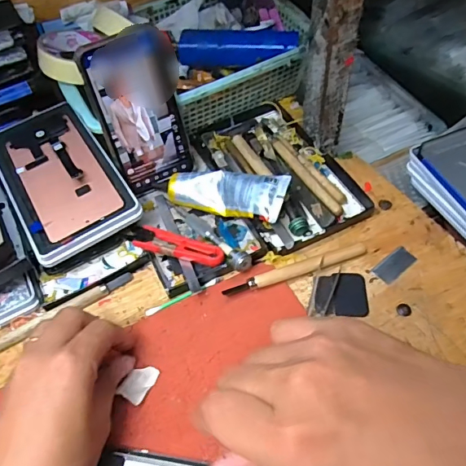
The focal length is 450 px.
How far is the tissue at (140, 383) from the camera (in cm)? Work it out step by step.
Edge pixels: (154, 367), (128, 401)
Real size parallel to the image plane ≈ 3.3 cm
Size in the image = √((154 − 128)² + (401 − 367)²) = 43 px
Depth = focal length × real size / size in the image = 450 × 3.3 / 43 = 34.5 cm
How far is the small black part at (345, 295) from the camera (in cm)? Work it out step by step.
Edge pixels: (314, 297), (367, 297)
Real size parallel to the image plane ≈ 4.5 cm
Size in the image = 367 − 314 = 53 px
Depth = focal length × real size / size in the image = 450 × 4.5 / 53 = 38.2 cm
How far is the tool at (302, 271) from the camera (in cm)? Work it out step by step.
Edge pixels: (221, 293), (366, 247)
Real size parallel to the image plane ≈ 12.9 cm
Size in the image = √((366 − 221)² + (293 − 247)²) = 152 px
Depth = focal length × real size / size in the image = 450 × 12.9 / 152 = 38.2 cm
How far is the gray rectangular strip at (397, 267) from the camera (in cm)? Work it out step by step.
Edge pixels: (379, 278), (409, 252)
Real size parallel to the image plane ≈ 3.4 cm
Size in the image = √((409 − 379)² + (278 − 252)²) = 40 px
Depth = focal length × real size / size in the image = 450 × 3.4 / 40 = 38.2 cm
